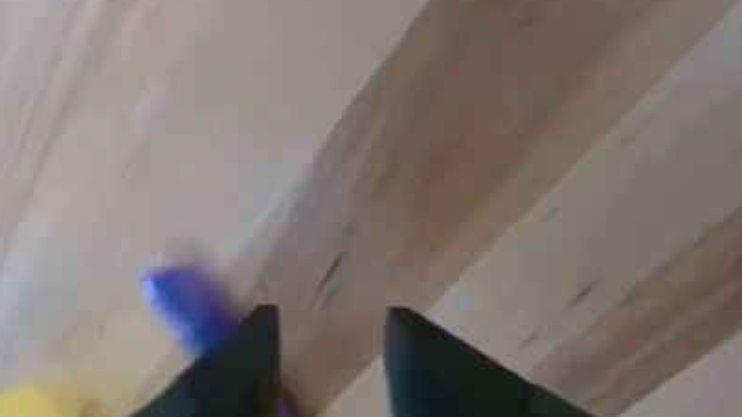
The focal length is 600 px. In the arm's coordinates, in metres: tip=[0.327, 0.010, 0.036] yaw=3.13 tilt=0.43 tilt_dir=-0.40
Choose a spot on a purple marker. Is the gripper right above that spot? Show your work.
Purple marker: pixel (186, 296)
Where the gripper would land: (388, 291)
Error right in the image ≈ -0.055 m
Error up in the image ≈ -0.008 m
Image right, in the arm's axes = (cos(yaw), sin(yaw)) = (cos(3.13), sin(3.13)) = (-1.000, 0.012)
Image up, in the arm's axes = (-sin(yaw), cos(yaw)) = (-0.012, -1.000)
Move = error right * image right + error up * image up = -0.055 * (-1.000, 0.012) + (-0.008) * (-0.012, -1.000) = (0.055, 0.007) m
Target = tip + move = (0.327, 0.010) + (0.055, 0.007) = (0.382, 0.017) m
Length of the move = sqrt(0.055^2 + 0.007^2) = 0.055 m
Lined up (within 0.02 m)? 0.055 >= 0.02, so no
